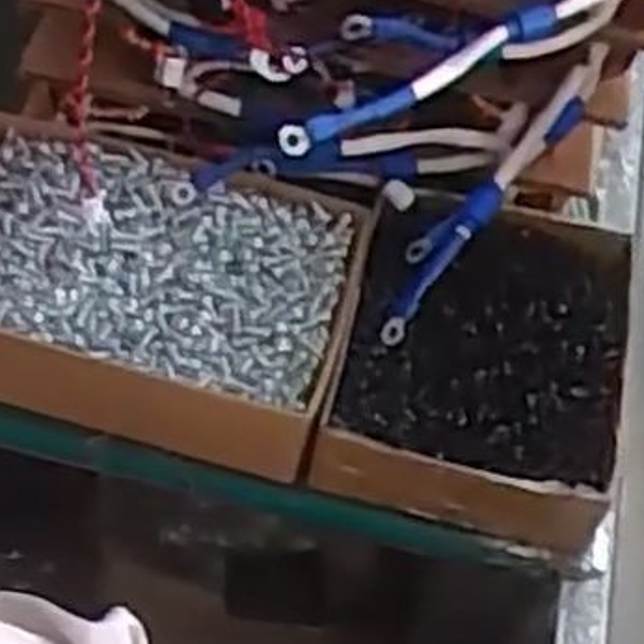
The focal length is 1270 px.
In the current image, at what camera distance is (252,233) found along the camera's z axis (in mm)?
627

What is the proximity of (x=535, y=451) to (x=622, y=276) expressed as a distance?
4.55 inches

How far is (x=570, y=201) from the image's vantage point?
0.671m

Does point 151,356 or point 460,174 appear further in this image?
point 460,174

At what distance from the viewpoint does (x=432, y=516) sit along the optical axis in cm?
57.5

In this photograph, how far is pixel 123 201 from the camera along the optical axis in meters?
0.627

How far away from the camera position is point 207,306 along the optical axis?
0.602m

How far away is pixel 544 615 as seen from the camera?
55.9 centimetres

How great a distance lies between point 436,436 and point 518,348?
0.209 ft

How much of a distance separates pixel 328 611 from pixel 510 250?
0.465 metres

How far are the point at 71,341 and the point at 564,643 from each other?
0.840 feet

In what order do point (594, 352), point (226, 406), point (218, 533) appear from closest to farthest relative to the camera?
1. point (226, 406)
2. point (594, 352)
3. point (218, 533)

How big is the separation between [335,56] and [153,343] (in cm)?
16.7

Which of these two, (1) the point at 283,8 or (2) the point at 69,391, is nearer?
(2) the point at 69,391

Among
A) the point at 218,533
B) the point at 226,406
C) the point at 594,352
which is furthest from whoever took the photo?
the point at 218,533

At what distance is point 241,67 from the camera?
62.8cm

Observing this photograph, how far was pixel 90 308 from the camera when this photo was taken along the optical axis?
0.587m

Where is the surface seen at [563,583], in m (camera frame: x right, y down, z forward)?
(0.107, 0.116, 0.566)

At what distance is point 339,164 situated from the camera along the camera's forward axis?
63.6 centimetres

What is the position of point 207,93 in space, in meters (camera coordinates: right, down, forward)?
(-0.058, -0.114, 0.641)

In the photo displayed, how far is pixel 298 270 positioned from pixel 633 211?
0.829 ft

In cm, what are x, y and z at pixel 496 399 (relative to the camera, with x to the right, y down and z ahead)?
(8.1, 3.6, 59.9)

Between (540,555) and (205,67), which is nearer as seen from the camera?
(540,555)
